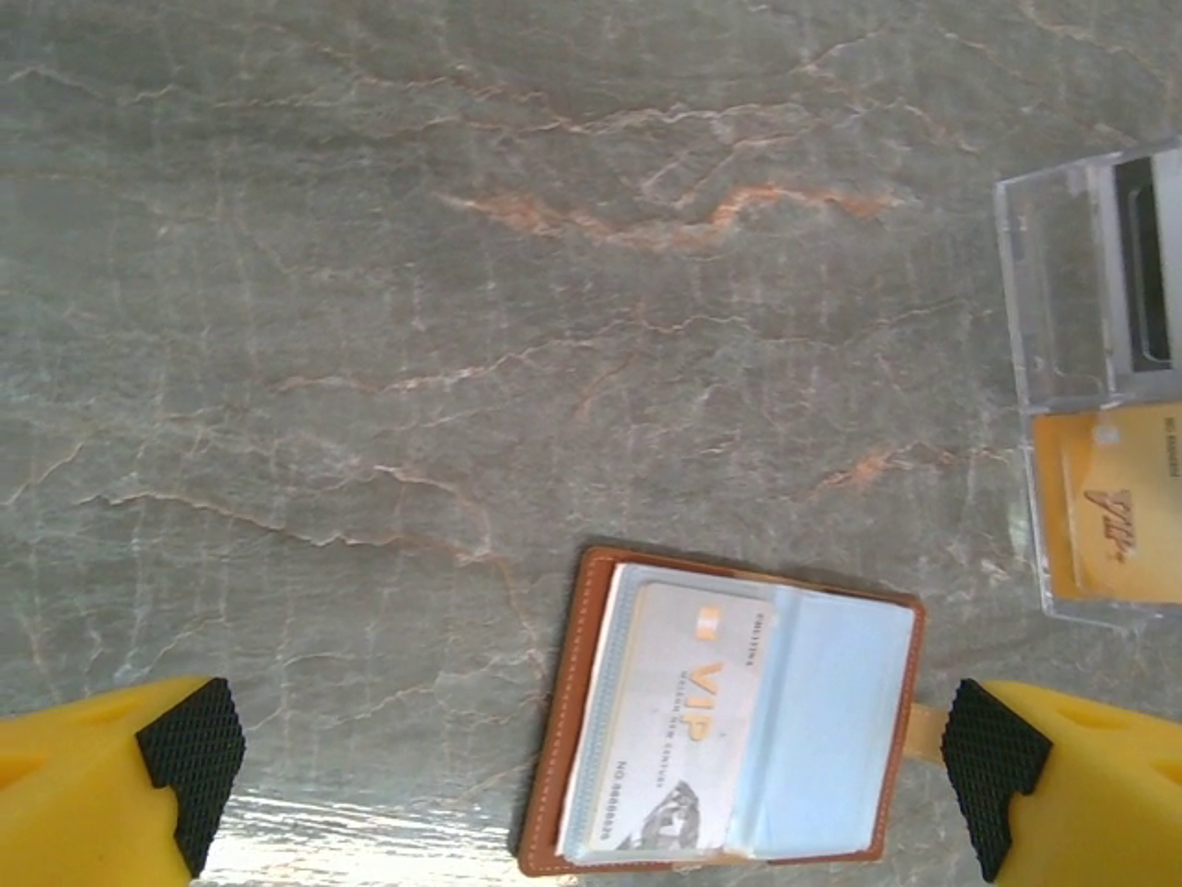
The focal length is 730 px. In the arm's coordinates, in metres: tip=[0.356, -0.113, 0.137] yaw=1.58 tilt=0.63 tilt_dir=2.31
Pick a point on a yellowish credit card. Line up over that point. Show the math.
Yellowish credit card: pixel (1110, 510)
Going straight down, the gripper lands at: (385, 553)
Gap right in the image ≈ 0.297 m
Gap up in the image ≈ -0.008 m (measured parallel to the ground, though from here the point appears above the landing spot)
Image right, in the arm's axes = (cos(yaw), sin(yaw)) = (cos(1.58), sin(1.58)) = (-0.009, 1.000)
Image up, in the arm's axes = (-sin(yaw), cos(yaw)) = (-1.000, -0.009)
Move = gap right × image right + gap up × image up = 0.297 × (-0.009, 1.000) + (-0.008) × (-1.000, -0.009) = (0.005, 0.297) m
Target = tip + move = (0.356, -0.113) + (0.005, 0.297) = (0.361, 0.184) m
Length of the move = √(0.005² + 0.297²) = 0.297 m
Lined up already (within 0.02 m)? 0.297 ≥ 0.02, so no
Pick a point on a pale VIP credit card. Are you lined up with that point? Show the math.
Pale VIP credit card: pixel (693, 714)
Going straight down, the gripper lands at: (385, 553)
Gap right in the image ≈ 0.096 m
Gap up in the image ≈ -0.062 m
Image right, in the arm's axes = (cos(yaw), sin(yaw)) = (cos(1.58), sin(1.58)) = (-0.009, 1.000)
Image up, in the arm's axes = (-sin(yaw), cos(yaw)) = (-1.000, -0.009)
Move = gap right × image right + gap up × image up = 0.096 × (-0.009, 1.000) + (-0.062) × (-1.000, -0.009) = (0.061, 0.097) m
Target = tip + move = (0.356, -0.113) + (0.061, 0.097) = (0.417, -0.016) m
Length of the move = √(0.061² + 0.097²) = 0.115 m
Lined up (within 0.02 m)? 0.115 ≥ 0.02, so no
